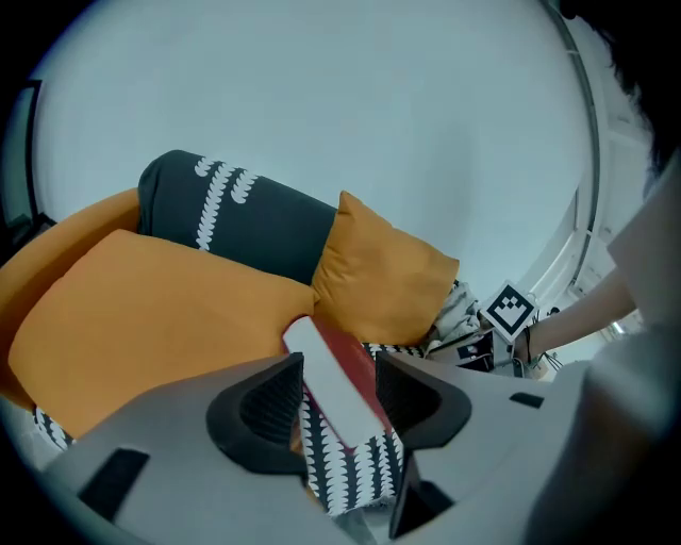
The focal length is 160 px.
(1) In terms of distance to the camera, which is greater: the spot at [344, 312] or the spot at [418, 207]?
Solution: The spot at [418, 207] sits farther back.
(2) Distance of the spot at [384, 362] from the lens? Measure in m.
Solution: 0.082 m, roughly.
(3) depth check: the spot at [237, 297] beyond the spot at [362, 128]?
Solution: no
